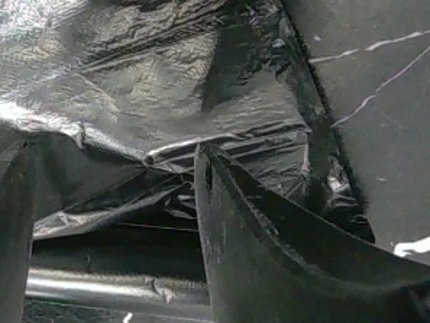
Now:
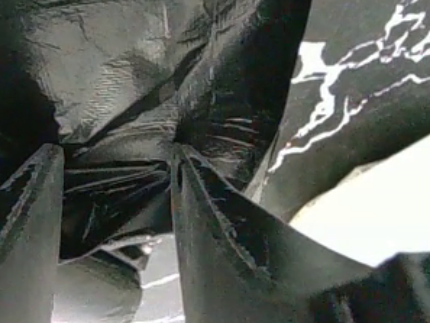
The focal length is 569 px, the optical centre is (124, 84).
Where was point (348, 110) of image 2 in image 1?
out of view
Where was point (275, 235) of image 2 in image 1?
on the gripper
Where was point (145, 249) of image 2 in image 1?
out of view
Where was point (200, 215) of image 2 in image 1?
on the gripper
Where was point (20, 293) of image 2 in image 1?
on the gripper
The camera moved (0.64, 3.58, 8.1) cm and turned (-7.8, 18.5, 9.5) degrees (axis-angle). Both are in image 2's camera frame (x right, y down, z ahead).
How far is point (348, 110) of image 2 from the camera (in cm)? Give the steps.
Same point in image 1: out of view, so can't triangulate
Depth: about 16.0 cm
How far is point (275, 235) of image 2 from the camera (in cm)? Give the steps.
Same point in image 1: it moves with the camera, so can't triangulate
Depth: about 8.6 cm
